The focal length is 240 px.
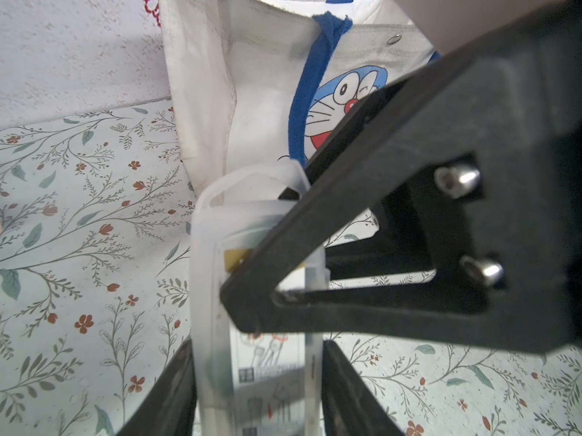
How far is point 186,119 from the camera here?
0.291 meters

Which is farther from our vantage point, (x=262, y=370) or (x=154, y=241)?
(x=154, y=241)

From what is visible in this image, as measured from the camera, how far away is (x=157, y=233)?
29.4 centimetres

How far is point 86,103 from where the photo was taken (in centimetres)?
38.3

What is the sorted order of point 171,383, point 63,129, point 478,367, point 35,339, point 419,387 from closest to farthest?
point 171,383, point 35,339, point 419,387, point 478,367, point 63,129

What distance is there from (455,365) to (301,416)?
1.007 feet

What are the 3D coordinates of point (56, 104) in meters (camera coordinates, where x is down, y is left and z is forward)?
(-0.175, 0.381, 0.358)

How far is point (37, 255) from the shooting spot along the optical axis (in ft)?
0.800

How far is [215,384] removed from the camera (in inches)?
3.09

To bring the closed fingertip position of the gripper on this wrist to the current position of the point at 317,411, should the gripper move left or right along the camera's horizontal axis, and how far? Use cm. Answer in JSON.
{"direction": "right", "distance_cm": 1.9}

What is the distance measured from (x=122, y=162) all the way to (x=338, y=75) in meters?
0.315

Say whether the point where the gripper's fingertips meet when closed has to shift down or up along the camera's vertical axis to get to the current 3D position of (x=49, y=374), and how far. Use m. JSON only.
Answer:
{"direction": "down", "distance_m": 0.083}

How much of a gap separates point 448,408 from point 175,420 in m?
0.318

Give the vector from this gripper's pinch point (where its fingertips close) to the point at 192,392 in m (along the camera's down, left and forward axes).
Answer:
(0.008, 0.025, -0.012)

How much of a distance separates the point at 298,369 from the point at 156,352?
21.4 centimetres

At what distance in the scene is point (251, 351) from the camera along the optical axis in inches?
3.08

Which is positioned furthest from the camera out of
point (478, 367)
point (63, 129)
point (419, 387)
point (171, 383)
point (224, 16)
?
point (63, 129)

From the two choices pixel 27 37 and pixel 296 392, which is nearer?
pixel 296 392

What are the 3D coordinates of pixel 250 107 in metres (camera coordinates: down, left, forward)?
(-0.087, 0.035, 0.203)

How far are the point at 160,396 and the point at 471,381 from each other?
0.359 m

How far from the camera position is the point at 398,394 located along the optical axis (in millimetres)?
273

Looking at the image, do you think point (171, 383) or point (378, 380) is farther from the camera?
point (378, 380)

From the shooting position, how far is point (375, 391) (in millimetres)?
269

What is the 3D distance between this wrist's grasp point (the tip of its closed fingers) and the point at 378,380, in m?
0.235

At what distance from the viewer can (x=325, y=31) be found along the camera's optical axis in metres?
0.155

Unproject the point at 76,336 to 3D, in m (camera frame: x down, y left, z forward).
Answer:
(0.108, 0.208, 0.219)

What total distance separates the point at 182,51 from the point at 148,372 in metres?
0.300
